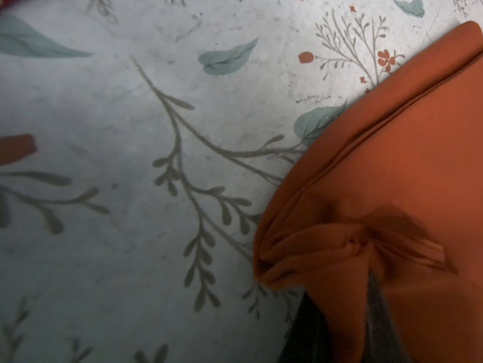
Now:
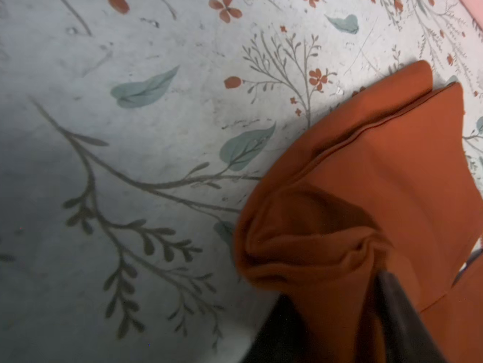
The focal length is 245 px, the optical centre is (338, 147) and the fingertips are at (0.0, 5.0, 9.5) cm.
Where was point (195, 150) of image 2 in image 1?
[271, 121]
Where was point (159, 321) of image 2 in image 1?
[233, 298]
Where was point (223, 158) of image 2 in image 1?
[297, 133]
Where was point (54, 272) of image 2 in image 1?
[142, 231]
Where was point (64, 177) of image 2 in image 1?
[156, 136]
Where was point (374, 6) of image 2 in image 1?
out of view
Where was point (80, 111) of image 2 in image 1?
[172, 75]
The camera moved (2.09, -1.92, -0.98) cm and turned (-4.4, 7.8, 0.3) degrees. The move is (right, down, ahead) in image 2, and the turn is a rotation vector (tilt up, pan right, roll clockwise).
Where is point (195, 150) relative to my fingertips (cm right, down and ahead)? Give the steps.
Same point in image 1: (271, 121)
Lens distortion: small
With the camera's turn undone = (271, 121) rotated by (4.4, -7.8, -0.3) degrees = (232, 100)
Parallax in y = 100 - 150 = -50 px
Pixels from centre = 100 - 147 = -47 px
Depth = (focal length * move down - pixels from centre * move ahead) / parallax = (245 * (-1.92) - (-47) * (-0.98)) / (-50) = (-470.4 - 46.06) / (-50) = -516.46 / (-50) = 10.3 cm
Right of the camera = (x - centre x) * depth / focal length = (195 - 338) * 10.3 / 245 = -6.0 cm
Down from the camera = (y - centre y) * depth / focal length = (150 - 147) * 10.3 / 245 = 0.1 cm
From the fingertips = (right, down, depth) - fingertips = (-6.0, 0.1, 10.3) - (0.0, 5.0, 9.5) = (-6.0, -4.9, 0.8) cm
Between the fingers? no
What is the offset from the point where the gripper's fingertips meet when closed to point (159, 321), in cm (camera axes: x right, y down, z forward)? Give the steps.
Same point in image 1: (233, 298)
Lens distortion: small
With the camera's turn undone = (233, 298) rotated by (4.4, -7.8, -0.3) degrees = (197, 283)
Parallax in x = 197 - 159 = 38 px
Pixels from centre = 197 - 338 = -141 px
Depth = (focal length * move right - pixels from centre * move ahead) / parallax = (245 * 2.09 - (-141) * (-0.98)) / 38 = (512.05 - 138.18) / 38 = 373.87 / 38 = 9.8 cm
Right of the camera ≈ -7.2 cm
Down from the camera ≈ 6.6 cm
From the fingertips = (right, down, depth) - fingertips = (-7.2, 6.6, 9.8) - (0.0, 5.0, 9.5) = (-7.2, 1.6, 0.3) cm
Between the fingers? no
